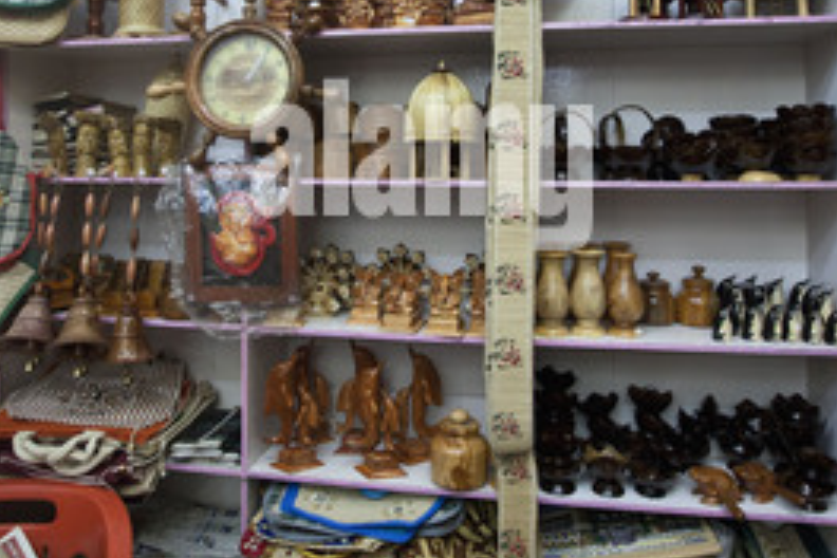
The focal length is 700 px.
Operator: What is the distance between the camera and the wooden statue at pixel 359,404?
Robot: ~4.3 ft.
Operator: What is the distance between the camera and point 226,71?
Robot: ~4.0 ft.
Operator: What is the distance between the camera and point 404,122?
Robot: ~4.1 ft.
